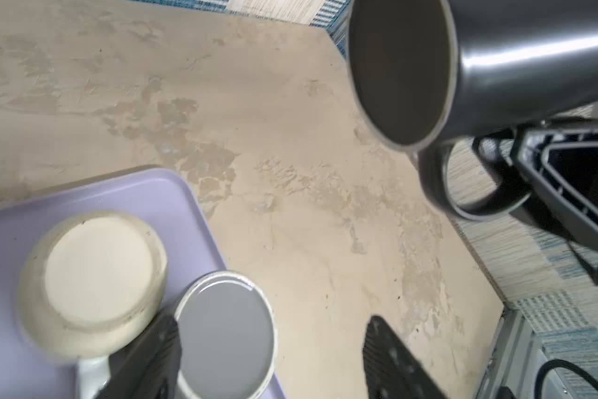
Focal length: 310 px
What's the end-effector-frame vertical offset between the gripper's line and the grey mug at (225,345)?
Down by 101 millimeters
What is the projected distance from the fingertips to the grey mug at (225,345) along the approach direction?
65 millimeters
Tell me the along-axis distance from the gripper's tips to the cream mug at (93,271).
82 millimeters
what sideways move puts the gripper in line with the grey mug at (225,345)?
Left by 29 millimeters
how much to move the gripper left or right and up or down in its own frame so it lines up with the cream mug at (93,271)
Left by 110 millimeters, down by 59 millimeters
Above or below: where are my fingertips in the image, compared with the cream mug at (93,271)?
Below
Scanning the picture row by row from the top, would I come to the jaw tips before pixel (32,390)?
Yes
